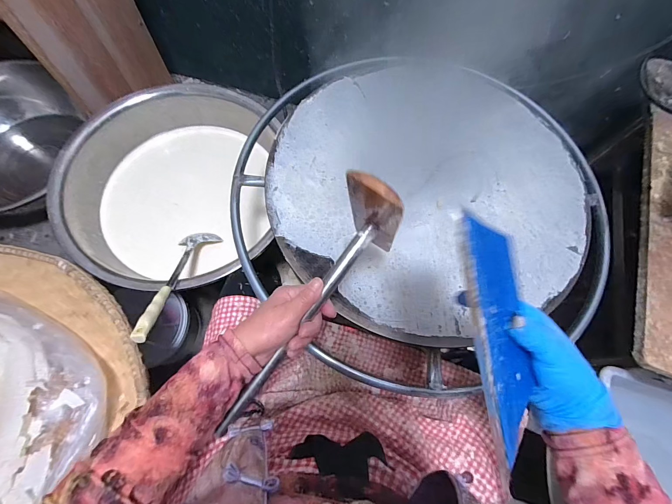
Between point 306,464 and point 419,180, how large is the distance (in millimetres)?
472

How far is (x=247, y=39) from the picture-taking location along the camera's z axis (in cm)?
112.0

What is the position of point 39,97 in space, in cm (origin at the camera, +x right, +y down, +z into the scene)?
(-102.2, -53.2, 111.9)

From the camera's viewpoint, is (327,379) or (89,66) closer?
(327,379)

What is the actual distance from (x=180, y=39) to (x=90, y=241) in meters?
0.862

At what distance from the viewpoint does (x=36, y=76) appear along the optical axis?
1.081 m

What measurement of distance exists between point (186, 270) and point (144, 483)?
55.6 centimetres

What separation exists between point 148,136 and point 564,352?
1.002 metres

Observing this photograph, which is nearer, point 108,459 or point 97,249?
point 108,459

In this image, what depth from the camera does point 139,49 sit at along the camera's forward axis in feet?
3.184

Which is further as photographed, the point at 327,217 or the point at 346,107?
the point at 346,107

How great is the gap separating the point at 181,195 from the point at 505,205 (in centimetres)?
78.1

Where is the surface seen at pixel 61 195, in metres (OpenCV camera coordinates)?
(-0.615, -0.127, 0.726)

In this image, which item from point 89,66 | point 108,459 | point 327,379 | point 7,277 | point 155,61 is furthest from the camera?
point 155,61

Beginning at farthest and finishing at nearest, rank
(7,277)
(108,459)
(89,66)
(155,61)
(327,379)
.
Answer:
(155,61), (89,66), (7,277), (327,379), (108,459)

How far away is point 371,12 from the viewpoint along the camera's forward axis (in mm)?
977

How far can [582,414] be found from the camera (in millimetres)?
282

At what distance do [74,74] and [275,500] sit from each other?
3.450 ft

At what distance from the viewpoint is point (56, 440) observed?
1.822ft

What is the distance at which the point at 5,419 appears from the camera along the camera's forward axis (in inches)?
21.36

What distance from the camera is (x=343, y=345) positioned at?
65.4cm

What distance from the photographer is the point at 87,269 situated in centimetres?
65.0

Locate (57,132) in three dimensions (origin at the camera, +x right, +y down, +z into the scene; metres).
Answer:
(-1.050, -0.450, 1.222)
